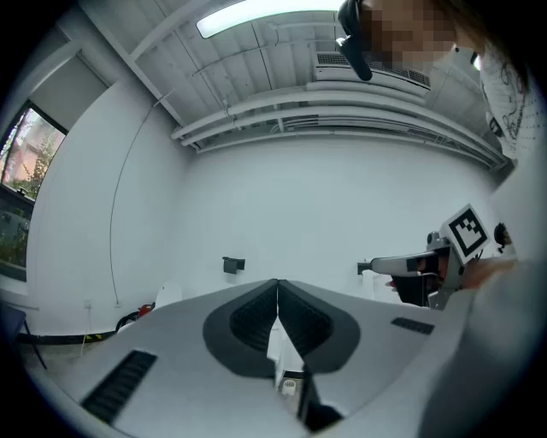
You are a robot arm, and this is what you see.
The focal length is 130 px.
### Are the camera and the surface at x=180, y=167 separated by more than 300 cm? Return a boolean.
False

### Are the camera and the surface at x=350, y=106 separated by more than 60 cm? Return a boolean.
True

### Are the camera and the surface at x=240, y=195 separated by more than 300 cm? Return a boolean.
False

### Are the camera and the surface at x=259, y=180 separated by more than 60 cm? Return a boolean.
True

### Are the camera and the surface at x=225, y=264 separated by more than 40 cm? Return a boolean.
True

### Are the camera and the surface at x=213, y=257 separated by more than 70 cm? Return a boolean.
True

